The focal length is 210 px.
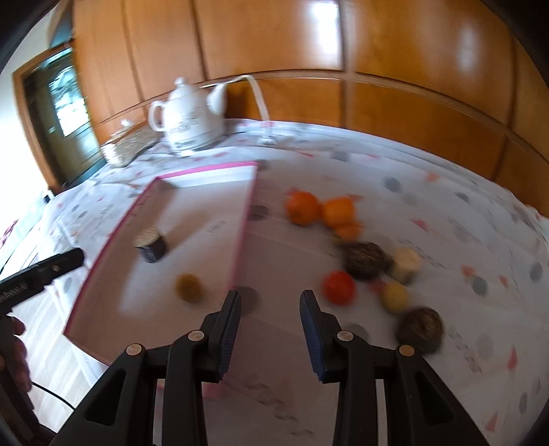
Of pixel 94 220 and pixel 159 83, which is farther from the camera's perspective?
pixel 159 83

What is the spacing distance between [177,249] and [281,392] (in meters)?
0.189

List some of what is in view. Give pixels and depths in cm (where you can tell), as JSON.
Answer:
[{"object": "pink-rimmed shallow box", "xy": [240, 240]}, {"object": "small yellow fruit", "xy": [188, 286], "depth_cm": 17.9}, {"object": "red fruit", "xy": [339, 287], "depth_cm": 16.5}]

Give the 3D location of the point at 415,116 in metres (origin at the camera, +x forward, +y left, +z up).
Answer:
(0.296, -0.295, 0.249)

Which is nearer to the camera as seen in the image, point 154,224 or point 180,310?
point 180,310

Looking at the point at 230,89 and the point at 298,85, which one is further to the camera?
the point at 230,89

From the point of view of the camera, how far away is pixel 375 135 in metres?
0.375

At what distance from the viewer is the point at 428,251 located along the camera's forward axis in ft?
0.665

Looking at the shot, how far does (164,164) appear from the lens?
16.86 inches

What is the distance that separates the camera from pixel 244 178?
12.50 inches

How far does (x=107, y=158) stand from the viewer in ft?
1.709

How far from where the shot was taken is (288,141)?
430 mm

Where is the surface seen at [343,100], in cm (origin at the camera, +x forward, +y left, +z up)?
(35.9, -15.8, 29.5)

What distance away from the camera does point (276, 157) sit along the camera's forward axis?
340 mm

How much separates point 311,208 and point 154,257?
0.187m

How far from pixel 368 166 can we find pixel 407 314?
0.804 ft

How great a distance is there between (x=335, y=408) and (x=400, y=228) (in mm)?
217

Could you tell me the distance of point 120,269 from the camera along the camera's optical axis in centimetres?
22.0
